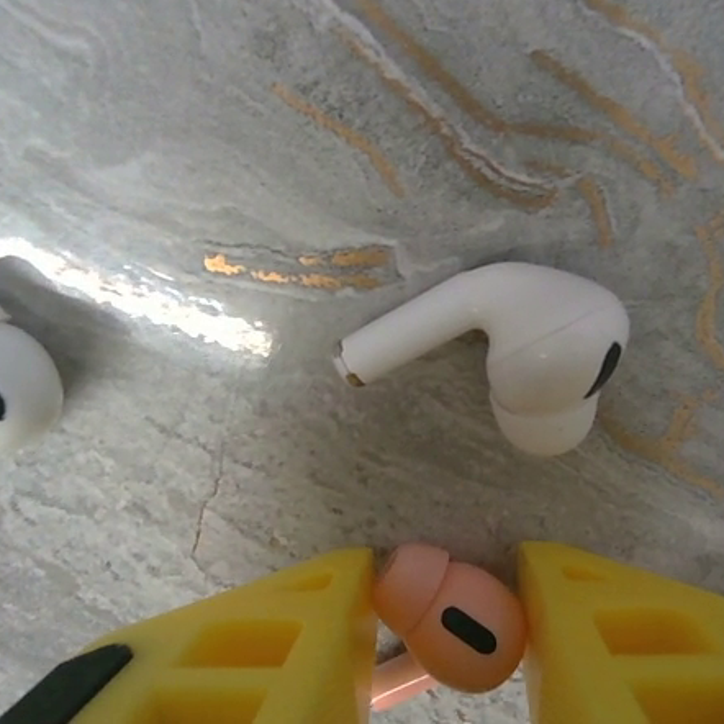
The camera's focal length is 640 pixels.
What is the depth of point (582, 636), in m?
0.065
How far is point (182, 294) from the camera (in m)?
0.079
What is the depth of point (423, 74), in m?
0.069
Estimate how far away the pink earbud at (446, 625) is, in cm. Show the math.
Physical size ≈ 1.8 cm
Edges: (389, 625), (524, 625)
Apparent size = 524 - 389 = 135 px
Distance = focal length · physical size / apparent size = 640 · 1.8 / 135 = 8.5 cm
